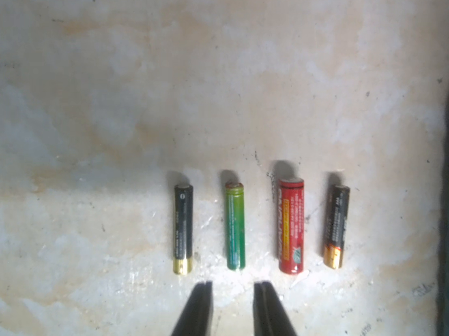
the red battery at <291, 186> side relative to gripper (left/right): Right.
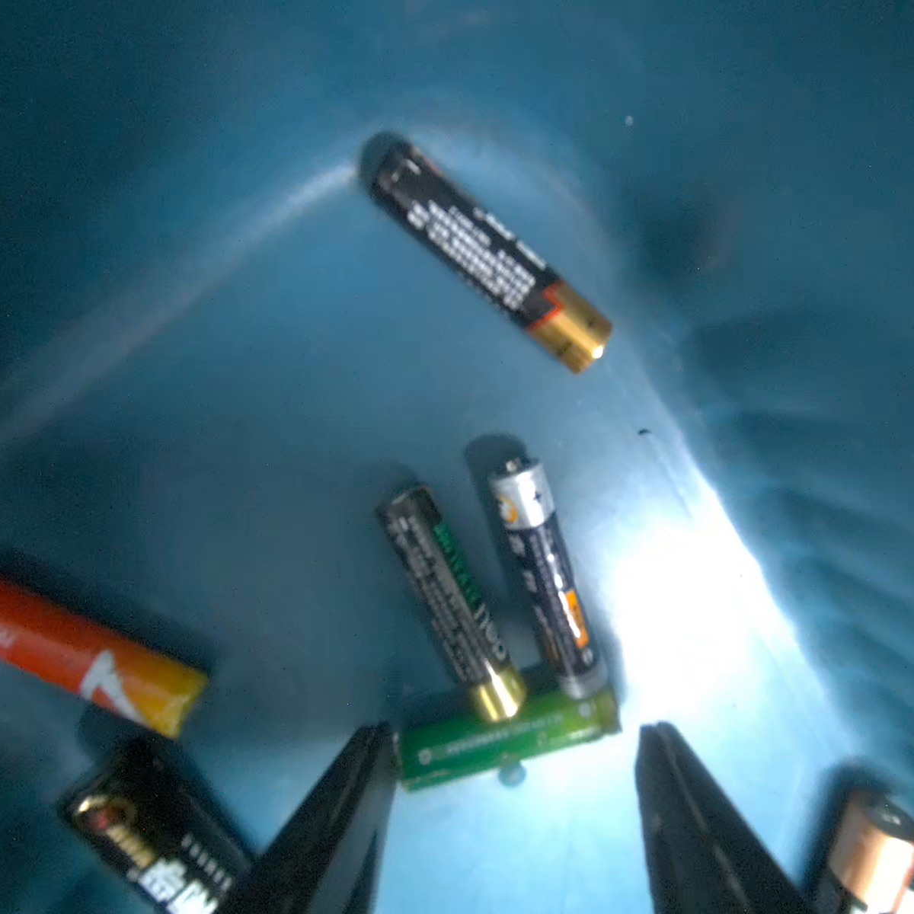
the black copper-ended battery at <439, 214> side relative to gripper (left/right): Left.
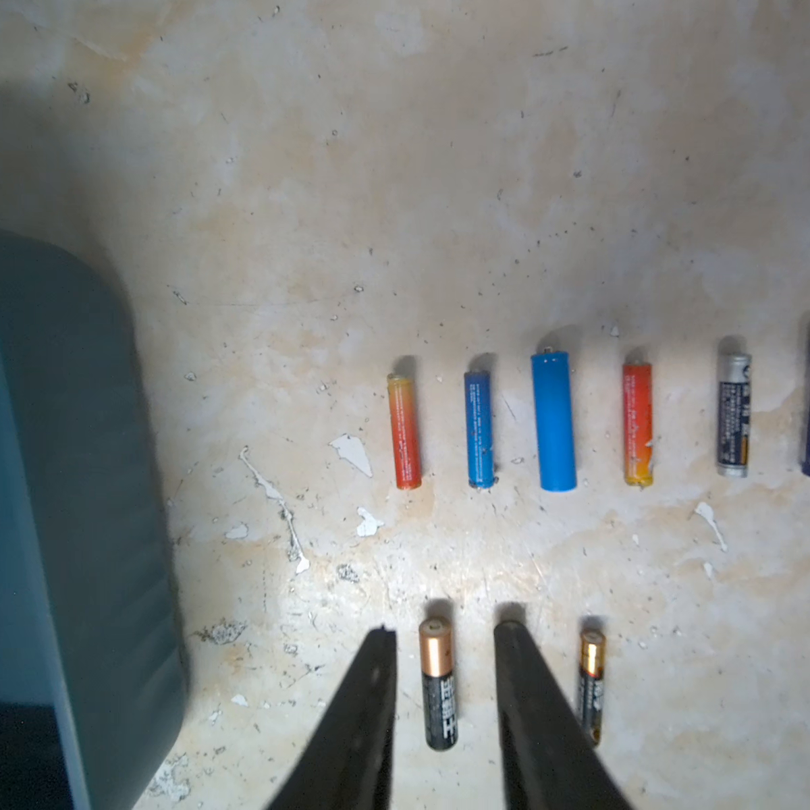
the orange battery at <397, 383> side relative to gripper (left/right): Left.
